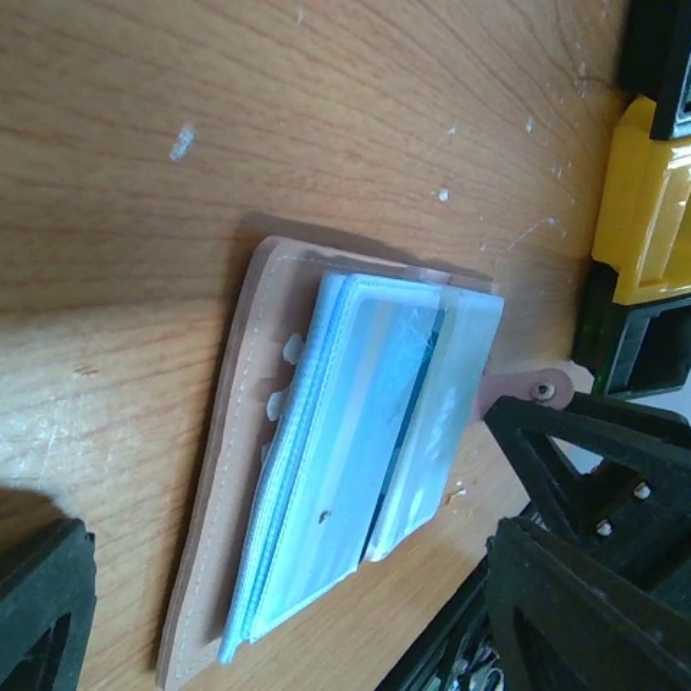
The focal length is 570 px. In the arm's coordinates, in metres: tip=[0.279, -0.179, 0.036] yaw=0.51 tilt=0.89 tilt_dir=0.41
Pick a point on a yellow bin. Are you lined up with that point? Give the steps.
Yellow bin: pixel (673, 208)
Where the gripper would land if lowered straight down: (170, 477)
Offset right in the image: about 0.321 m
Offset up in the image: about -0.010 m, after correcting for the viewing angle (in raw pixels, the point is above the landing spot)
Image right, in the arm's axes = (cos(yaw), sin(yaw)) = (cos(0.51), sin(0.51)) = (0.873, 0.488)
Image up, in the arm's axes = (-sin(yaw), cos(yaw)) = (-0.488, 0.873)
Move = offset right * image right + offset up * image up = 0.321 * (0.873, 0.488) + (-0.010) * (-0.488, 0.873) = (0.285, 0.148) m
New position = tip + move = (0.279, -0.179) + (0.285, 0.148) = (0.564, -0.031) m
Distance to move = sqrt(0.285^2 + 0.148^2) = 0.321 m
Lined up (within 0.02 m)? 0.321 >= 0.02, so no
